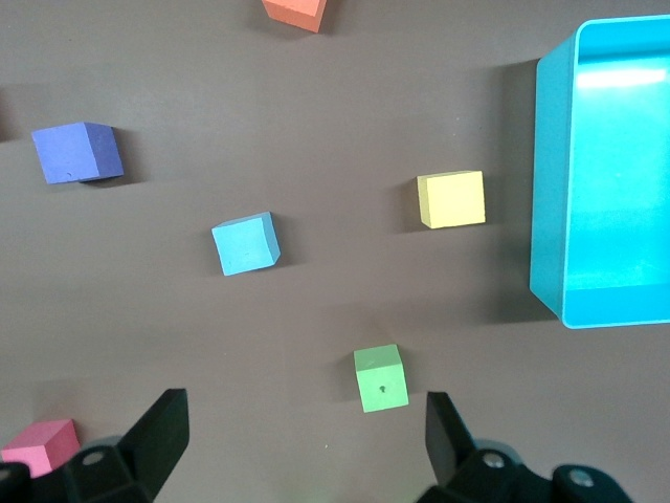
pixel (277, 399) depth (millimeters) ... 591
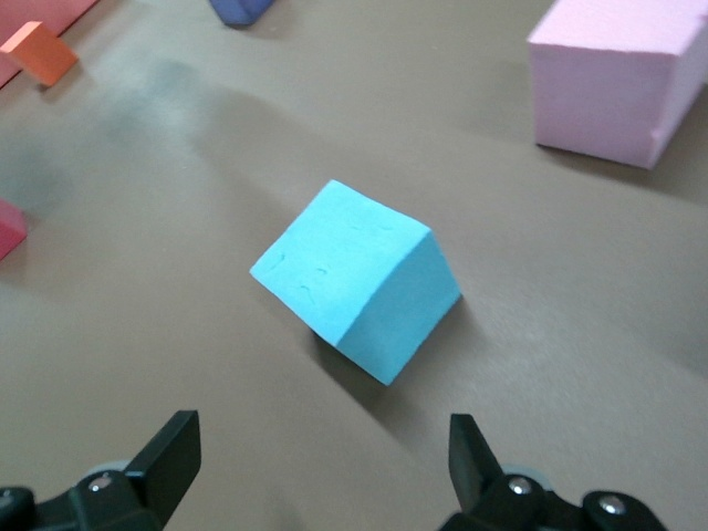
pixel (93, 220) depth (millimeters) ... 400
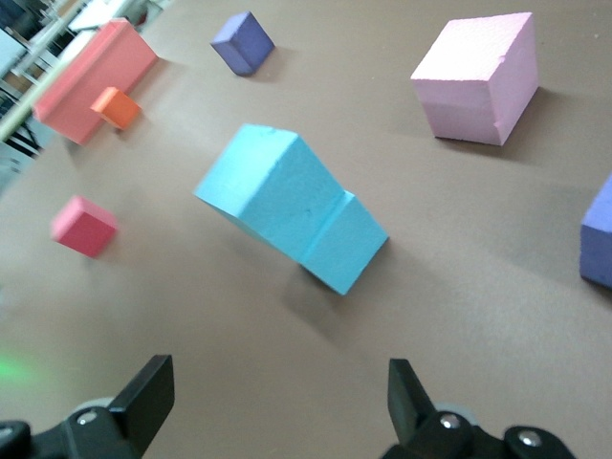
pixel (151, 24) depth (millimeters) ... 1204
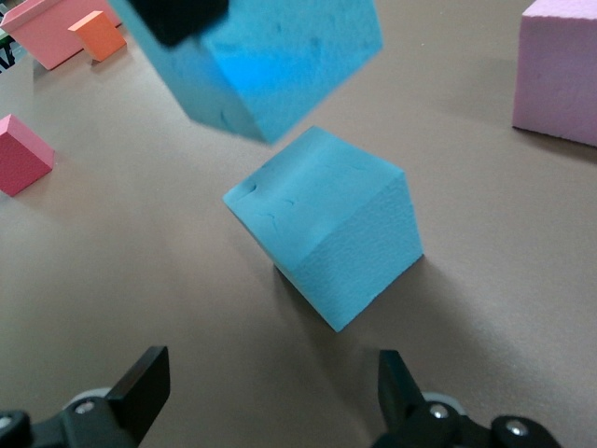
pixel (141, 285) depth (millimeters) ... 252
